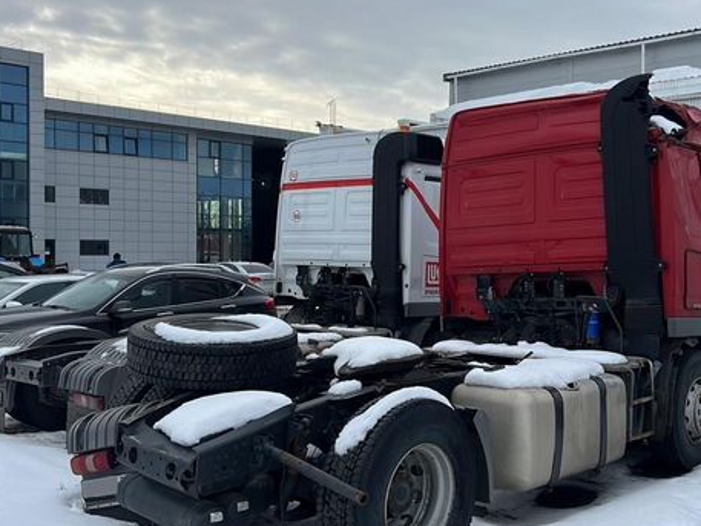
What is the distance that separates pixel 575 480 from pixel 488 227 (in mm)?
2212

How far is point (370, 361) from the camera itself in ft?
15.9

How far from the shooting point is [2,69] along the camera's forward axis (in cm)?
4294

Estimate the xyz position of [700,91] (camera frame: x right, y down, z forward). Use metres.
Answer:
(9.25, -4.55, 22.18)

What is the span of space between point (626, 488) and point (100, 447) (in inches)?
155

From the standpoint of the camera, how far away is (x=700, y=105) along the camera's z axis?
21884mm

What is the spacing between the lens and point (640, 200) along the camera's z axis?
6.29m

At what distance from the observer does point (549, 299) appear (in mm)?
6812

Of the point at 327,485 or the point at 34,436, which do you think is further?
the point at 34,436

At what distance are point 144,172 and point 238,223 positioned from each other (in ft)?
23.2

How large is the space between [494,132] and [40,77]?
40.8 meters

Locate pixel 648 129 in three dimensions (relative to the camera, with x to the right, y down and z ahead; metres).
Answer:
(2.24, -1.01, 6.34)

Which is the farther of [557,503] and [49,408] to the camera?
[49,408]

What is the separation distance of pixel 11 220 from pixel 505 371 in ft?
138

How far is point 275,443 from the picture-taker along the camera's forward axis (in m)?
4.18

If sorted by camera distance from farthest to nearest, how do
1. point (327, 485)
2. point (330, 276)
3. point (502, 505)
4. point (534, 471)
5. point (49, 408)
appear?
point (330, 276)
point (49, 408)
point (502, 505)
point (534, 471)
point (327, 485)

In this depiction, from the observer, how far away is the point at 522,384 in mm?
5115

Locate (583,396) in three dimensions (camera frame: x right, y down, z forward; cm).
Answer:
(148, 85, 538)

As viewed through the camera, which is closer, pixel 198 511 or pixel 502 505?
pixel 198 511

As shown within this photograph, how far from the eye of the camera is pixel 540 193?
700 centimetres

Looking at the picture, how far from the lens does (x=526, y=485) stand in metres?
4.89

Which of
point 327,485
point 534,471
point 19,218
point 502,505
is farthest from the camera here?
point 19,218

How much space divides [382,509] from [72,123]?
153ft
